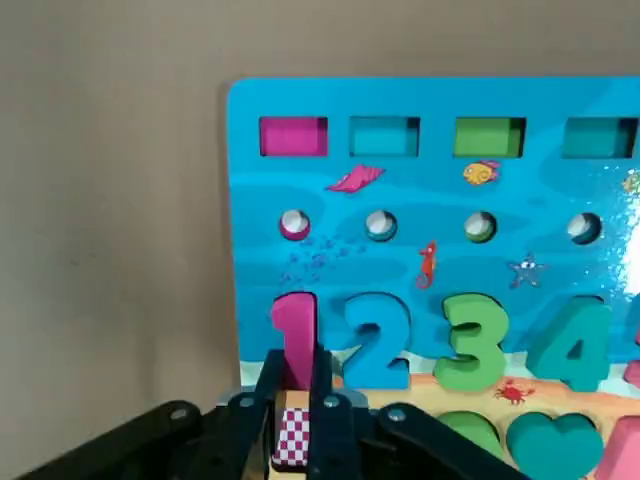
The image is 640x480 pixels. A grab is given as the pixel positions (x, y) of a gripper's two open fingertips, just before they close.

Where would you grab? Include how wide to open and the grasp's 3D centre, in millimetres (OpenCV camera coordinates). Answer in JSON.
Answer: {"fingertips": [[463, 416], [478, 258]], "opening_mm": 68, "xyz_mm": [60, 38, 154]}

